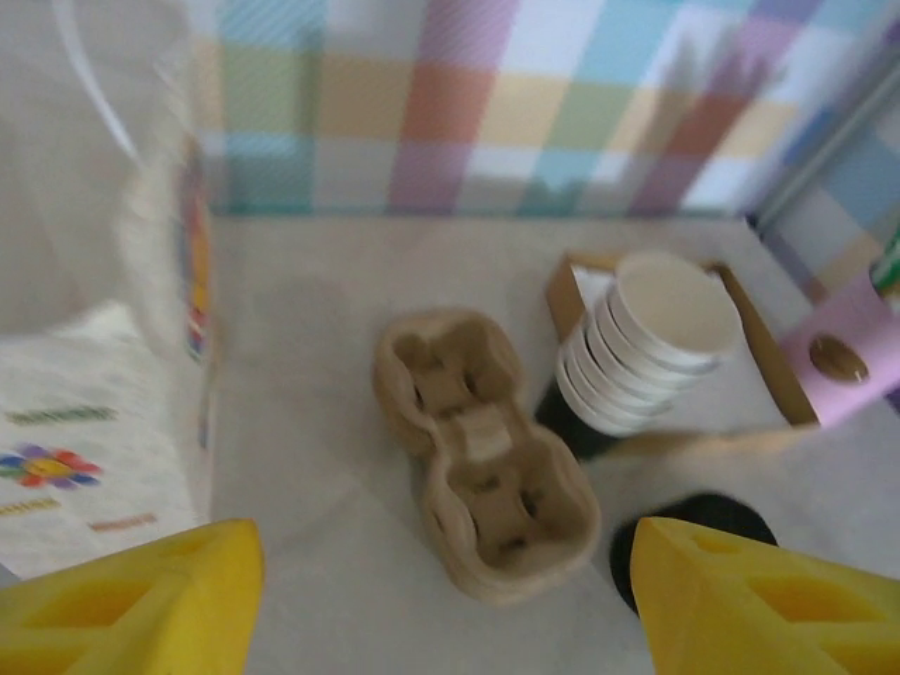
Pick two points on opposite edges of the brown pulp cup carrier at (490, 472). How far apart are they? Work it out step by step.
Actual size ≈ 21.9 cm
Edges: (412, 316), (548, 587)
Size in pixels = √((548 - 412)² + (587 - 316)²) = 303 px
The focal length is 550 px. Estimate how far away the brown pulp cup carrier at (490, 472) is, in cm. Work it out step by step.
Distance = focal length · actual size / size in pixels = 550 · 21.9 / 303 = 39.8 cm
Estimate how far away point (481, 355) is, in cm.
45.2
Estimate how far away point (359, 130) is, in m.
0.564
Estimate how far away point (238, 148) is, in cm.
54.5
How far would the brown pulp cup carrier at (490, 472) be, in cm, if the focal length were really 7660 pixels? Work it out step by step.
Distance = focal length · actual size / size in pixels = 7660 · 21.9 / 303 = 553.6 cm
